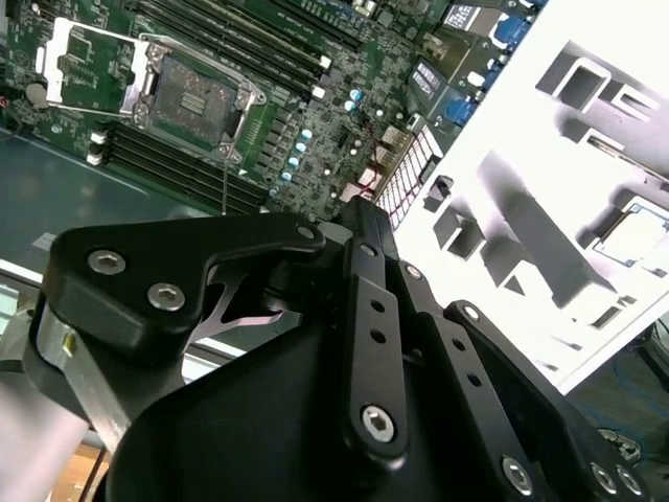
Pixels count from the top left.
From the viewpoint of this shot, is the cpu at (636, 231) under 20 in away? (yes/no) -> yes
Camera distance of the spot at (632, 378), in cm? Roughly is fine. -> approximately 164 cm
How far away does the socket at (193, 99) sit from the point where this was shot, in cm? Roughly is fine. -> approximately 33 cm
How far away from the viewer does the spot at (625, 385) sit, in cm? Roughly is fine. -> approximately 166 cm
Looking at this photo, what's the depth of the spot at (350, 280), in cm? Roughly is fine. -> approximately 10 cm
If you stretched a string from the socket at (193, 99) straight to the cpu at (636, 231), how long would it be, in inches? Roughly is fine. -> approximately 16 in
